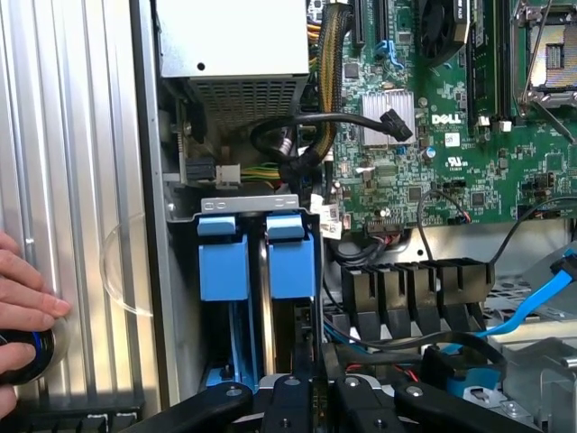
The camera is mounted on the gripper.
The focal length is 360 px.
Q: In the actual world, the disk at (291, 262) is how far from point (31, 100) (cm)?
A: 29.2 centimetres.
Q: In the actual world, point (396, 101) is how far from point (527, 154) (cm)?
A: 13.2 centimetres.
Q: In the actual world, point (418, 41) is how far from point (576, 153) (cm)?
A: 17.7 centimetres.
Q: In the actual world, point (13, 152) is how far from point (237, 277) (cm)?
A: 27.0 centimetres.
Q: At what distance from the camera does the disk at (291, 262) appear (cm)?
A: 15.6 centimetres.
